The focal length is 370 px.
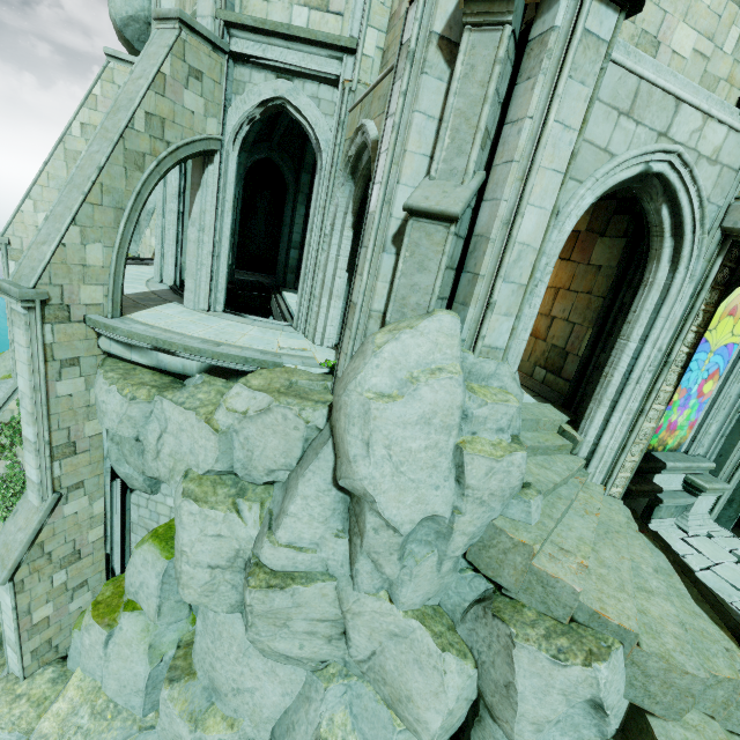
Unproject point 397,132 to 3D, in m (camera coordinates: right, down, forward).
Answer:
(0.40, -3.53, 5.50)

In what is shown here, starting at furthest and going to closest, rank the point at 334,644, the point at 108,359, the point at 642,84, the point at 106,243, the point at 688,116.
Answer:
the point at 108,359
the point at 106,243
the point at 334,644
the point at 688,116
the point at 642,84

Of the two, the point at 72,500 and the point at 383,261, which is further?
the point at 72,500

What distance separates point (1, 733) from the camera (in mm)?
8727

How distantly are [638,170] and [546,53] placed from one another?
2244mm

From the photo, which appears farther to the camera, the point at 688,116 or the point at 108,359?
the point at 108,359

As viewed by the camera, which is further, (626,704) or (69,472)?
(69,472)

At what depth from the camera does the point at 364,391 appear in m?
4.84

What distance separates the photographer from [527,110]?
4.63 meters

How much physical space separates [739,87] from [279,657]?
12669 millimetres

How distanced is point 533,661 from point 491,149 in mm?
7047

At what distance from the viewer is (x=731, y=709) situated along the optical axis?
4906 mm

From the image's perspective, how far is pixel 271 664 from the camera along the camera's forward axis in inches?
292

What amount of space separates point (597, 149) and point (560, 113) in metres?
0.97

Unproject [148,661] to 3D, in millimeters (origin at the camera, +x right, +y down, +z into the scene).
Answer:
(-5190, 6843, 8672)

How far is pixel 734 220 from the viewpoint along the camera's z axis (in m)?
6.05

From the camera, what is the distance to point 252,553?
21.7 ft

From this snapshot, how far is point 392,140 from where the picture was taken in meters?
5.52

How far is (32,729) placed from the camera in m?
8.84

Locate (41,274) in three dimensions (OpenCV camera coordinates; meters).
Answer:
(-6.36, -1.84, 7.16)

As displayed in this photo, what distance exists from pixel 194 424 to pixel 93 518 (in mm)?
5783

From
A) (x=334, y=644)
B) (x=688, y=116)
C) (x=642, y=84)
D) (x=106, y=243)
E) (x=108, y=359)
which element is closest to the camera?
(x=642, y=84)

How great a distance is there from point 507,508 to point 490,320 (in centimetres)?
283
